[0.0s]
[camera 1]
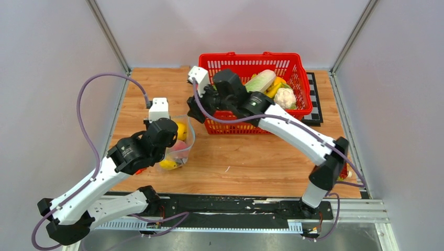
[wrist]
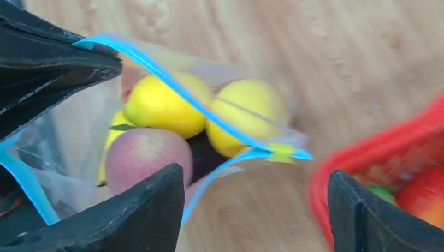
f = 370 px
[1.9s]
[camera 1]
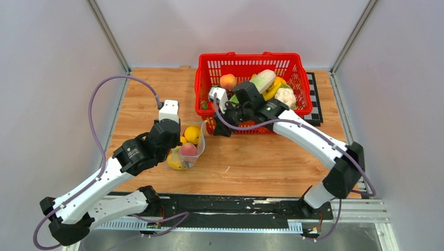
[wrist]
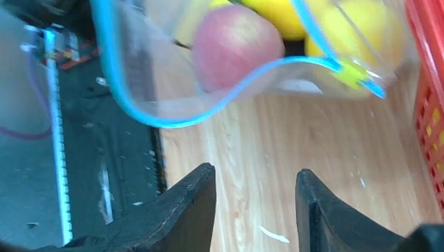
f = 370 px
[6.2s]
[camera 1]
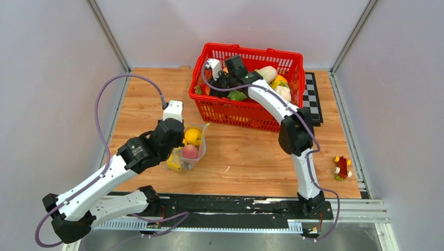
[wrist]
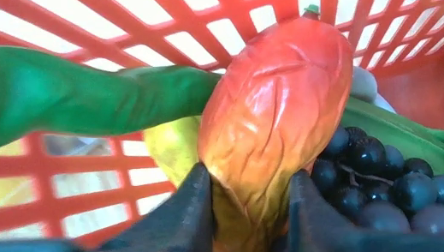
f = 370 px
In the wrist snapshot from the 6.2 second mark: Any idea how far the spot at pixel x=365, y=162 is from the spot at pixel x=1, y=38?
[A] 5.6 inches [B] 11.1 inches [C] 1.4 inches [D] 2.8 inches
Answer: [A] 5.6 inches
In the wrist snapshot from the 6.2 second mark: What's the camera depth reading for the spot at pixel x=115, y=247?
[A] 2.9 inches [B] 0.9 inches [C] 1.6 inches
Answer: [A] 2.9 inches
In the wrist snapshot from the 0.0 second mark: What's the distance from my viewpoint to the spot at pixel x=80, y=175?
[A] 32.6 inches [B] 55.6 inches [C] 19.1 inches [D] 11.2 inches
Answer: [C] 19.1 inches
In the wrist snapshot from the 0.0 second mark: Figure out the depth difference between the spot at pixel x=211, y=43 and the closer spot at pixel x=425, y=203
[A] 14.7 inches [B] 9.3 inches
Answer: [B] 9.3 inches
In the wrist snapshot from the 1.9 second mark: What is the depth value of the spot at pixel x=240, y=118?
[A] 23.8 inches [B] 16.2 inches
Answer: [B] 16.2 inches
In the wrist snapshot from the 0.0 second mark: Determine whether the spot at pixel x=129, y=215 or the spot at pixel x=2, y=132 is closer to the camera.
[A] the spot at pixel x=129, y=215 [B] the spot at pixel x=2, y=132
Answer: [A] the spot at pixel x=129, y=215
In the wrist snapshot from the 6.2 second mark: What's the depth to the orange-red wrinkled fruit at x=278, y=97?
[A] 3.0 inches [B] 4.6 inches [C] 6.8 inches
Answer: [B] 4.6 inches
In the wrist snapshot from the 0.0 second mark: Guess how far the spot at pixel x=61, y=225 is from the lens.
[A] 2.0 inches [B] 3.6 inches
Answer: [B] 3.6 inches
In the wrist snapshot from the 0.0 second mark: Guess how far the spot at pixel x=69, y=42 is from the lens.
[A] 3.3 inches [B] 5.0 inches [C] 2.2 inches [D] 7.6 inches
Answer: [D] 7.6 inches
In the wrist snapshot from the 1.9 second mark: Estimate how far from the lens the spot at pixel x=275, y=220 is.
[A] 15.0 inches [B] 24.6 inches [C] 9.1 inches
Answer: [A] 15.0 inches
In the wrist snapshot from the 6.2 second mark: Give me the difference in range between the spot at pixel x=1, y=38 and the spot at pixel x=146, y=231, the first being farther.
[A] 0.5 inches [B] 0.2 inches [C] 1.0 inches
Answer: [C] 1.0 inches
